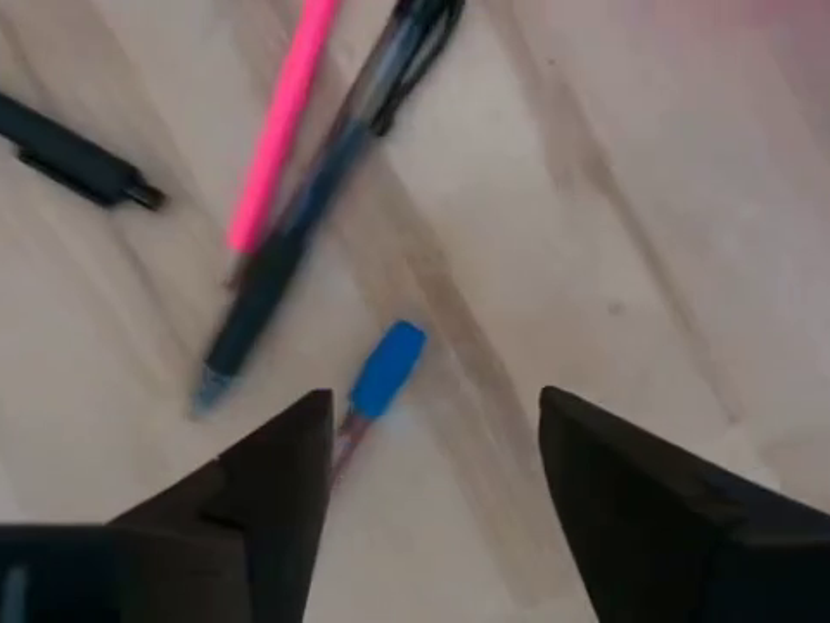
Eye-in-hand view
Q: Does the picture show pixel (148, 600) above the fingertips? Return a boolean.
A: false
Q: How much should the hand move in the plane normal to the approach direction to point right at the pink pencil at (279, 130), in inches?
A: left 1.4; up 2.0
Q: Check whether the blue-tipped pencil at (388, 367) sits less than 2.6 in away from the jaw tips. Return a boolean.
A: true
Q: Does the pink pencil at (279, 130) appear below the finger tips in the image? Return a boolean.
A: false
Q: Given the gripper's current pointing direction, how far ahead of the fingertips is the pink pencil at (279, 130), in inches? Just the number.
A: 1.7
